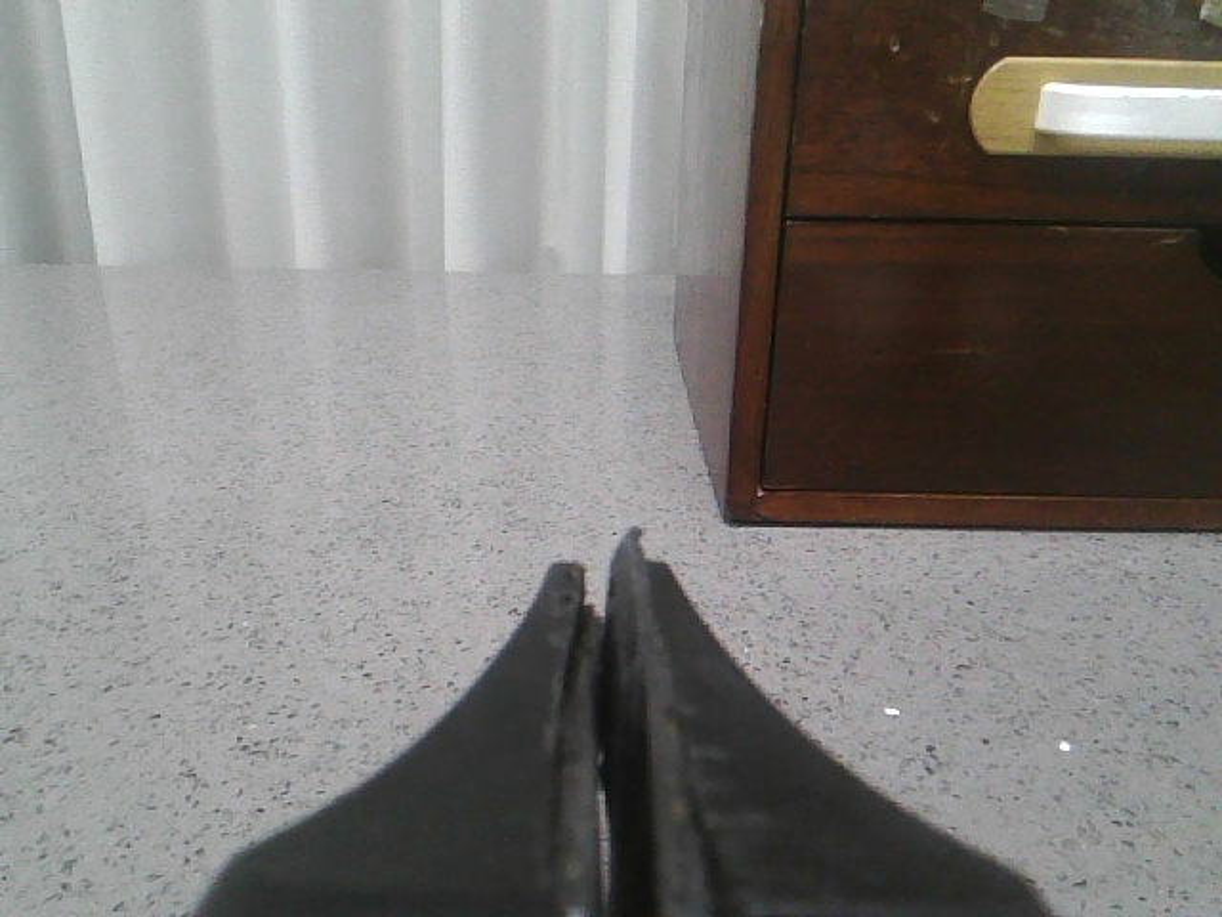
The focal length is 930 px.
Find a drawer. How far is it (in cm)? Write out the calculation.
Position in the image: (951, 358)
Edge pixels: (991, 494), (996, 226)
Size in pixels = √((996 - 991)² + (494 - 226)²) = 268 px
True size ≈ 9.8 cm
Depth = focal length · true size / size in pixels = 930 · 9.8 / 268 = 34.0 cm
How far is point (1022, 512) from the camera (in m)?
0.349
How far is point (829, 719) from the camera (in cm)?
25.1
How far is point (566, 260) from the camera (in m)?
0.756
